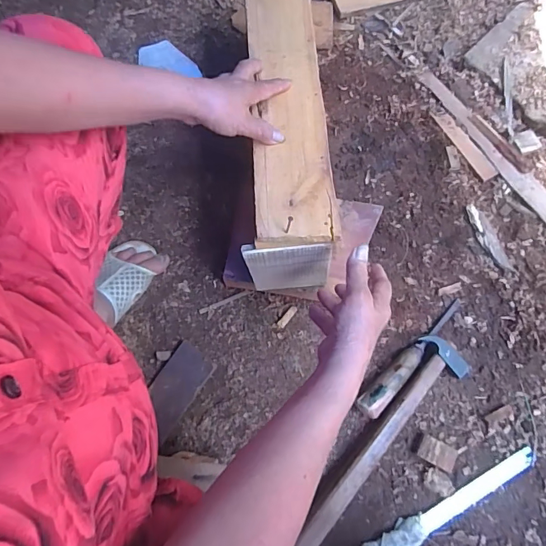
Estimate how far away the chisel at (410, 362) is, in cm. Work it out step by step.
Opposite edges: (458, 299), (362, 413)
Physical span ≈ 21.2 cm
Span in pixels = √((458 − 362)² + (413 − 299)²) = 149 px
Focal length ≈ 420 px
Depth = focal length × physical span / span in pixels = 420 × 21.2 / 149 = 59.8 cm
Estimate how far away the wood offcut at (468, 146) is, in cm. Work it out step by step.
Opposite edges: (437, 112), (492, 178)
Physical span ≈ 14.8 cm
Span in pixels = √((492 − 437)² + (178 − 112)²) = 86 px
Depth = focal length × physical span / span in pixels = 420 × 14.8 / 86 = 72.3 cm
